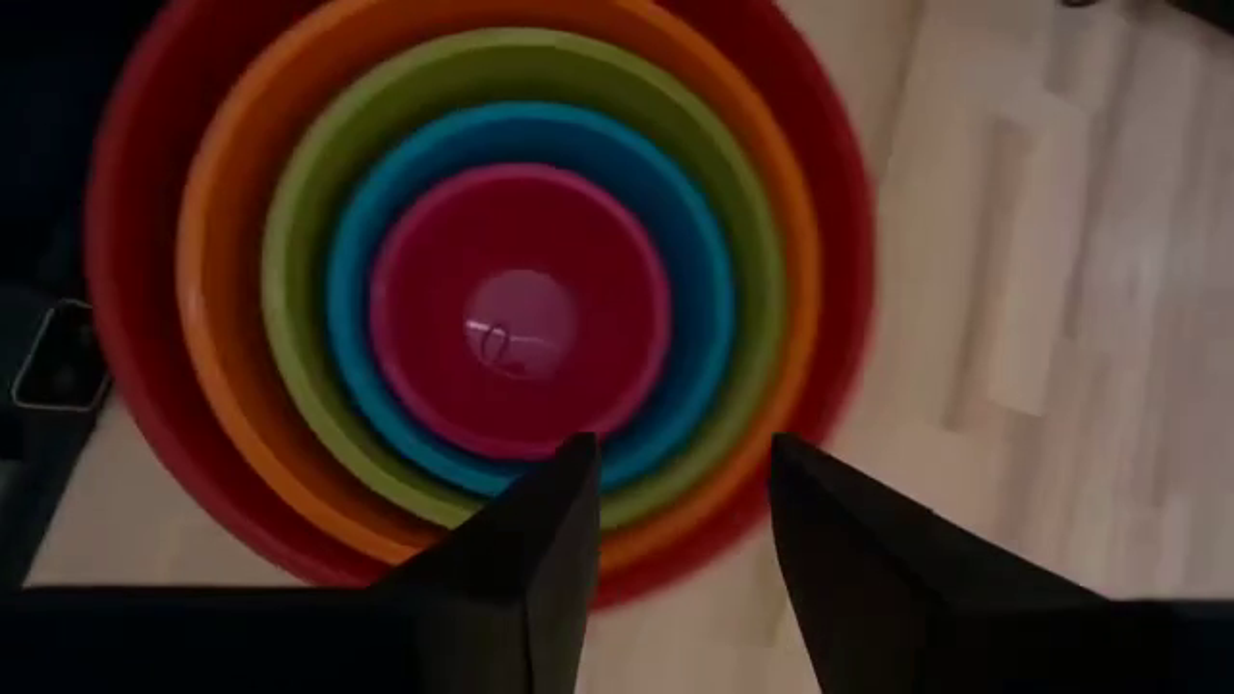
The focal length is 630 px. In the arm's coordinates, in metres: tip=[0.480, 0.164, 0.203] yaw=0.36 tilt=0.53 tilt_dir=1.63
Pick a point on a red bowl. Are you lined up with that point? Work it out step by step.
Red bowl: at (137, 328)
Going straight down, the gripper lands at: (572, 445)
Error right in the image: about -0.140 m
Error up in the image: about 0.034 m
Image right, in the arm's axes = (cos(yaw), sin(yaw)) = (cos(0.36), sin(0.36)) = (0.936, 0.352)
Image up, in the arm's axes = (-sin(yaw), cos(yaw)) = (-0.352, 0.936)
Move = error right * image right + error up * image up = -0.140 * (0.936, 0.352) + 0.034 * (-0.352, 0.936) = (-0.143, -0.017) m
New position = tip + move = (0.480, 0.164) + (-0.143, -0.017) = (0.337, 0.147) m
Distance to move = sqrt((-0.143)^2 + (-0.017)^2) = 0.144 m
Lined up (within 0.02 m)? 0.144 >= 0.02, so no
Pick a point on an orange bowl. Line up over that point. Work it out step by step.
Orange bowl: at (216, 290)
Going straight down, the gripper lands at: (572, 445)
Error right in the image: about -0.123 m
Error up in the image: about 0.050 m
Image right, in the arm's axes = (cos(yaw), sin(yaw)) = (cos(0.36), sin(0.36)) = (0.936, 0.352)
Image up, in the arm's axes = (-sin(yaw), cos(yaw)) = (-0.352, 0.936)
Move = error right * image right + error up * image up = -0.123 * (0.936, 0.352) + 0.050 * (-0.352, 0.936) = (-0.133, 0.004) m
New position = tip + move = (0.480, 0.164) + (-0.133, 0.004) = (0.347, 0.168) m
Distance to move = sqrt((-0.133)^2 + 0.004^2) = 0.133 m
Lined up before the move (within 0.02 m)? 0.133 >= 0.02, so no
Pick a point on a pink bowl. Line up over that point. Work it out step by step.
Pink bowl: at (521, 270)
Going straight down, the gripper lands at: (572, 445)
Error right in the image: about -0.028 m
Error up in the image: about 0.074 m
Image right, in the arm's axes = (cos(yaw), sin(yaw)) = (cos(0.36), sin(0.36)) = (0.936, 0.352)
Image up, in the arm's axes = (-sin(yaw), cos(yaw)) = (-0.352, 0.936)
Move = error right * image right + error up * image up = -0.028 * (0.936, 0.352) + 0.074 * (-0.352, 0.936) = (-0.052, 0.059) m
New position = tip + move = (0.480, 0.164) + (-0.052, 0.059) = (0.428, 0.223) m
Distance to move = sqrt((-0.052)^2 + 0.059^2) = 0.079 m
Lined up before the move (within 0.02 m)? 0.079 >= 0.02, so no
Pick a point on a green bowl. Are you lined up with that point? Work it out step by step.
Green bowl: at (290, 290)
Going straight down, the gripper lands at: (572, 445)
Error right in the image: about -0.105 m
Error up in the image: about 0.052 m
Image right, in the arm's axes = (cos(yaw), sin(yaw)) = (cos(0.36), sin(0.36)) = (0.936, 0.352)
Image up, in the arm's axes = (-sin(yaw), cos(yaw)) = (-0.352, 0.936)
Move = error right * image right + error up * image up = -0.105 * (0.936, 0.352) + 0.052 * (-0.352, 0.936) = (-0.117, 0.012) m
New position = tip + move = (0.480, 0.164) + (-0.117, 0.012) = (0.363, 0.176) m
Distance to move = sqrt((-0.117)^2 + 0.012^2) = 0.118 m
Lined up (within 0.02 m)? 0.118 >= 0.02, so no
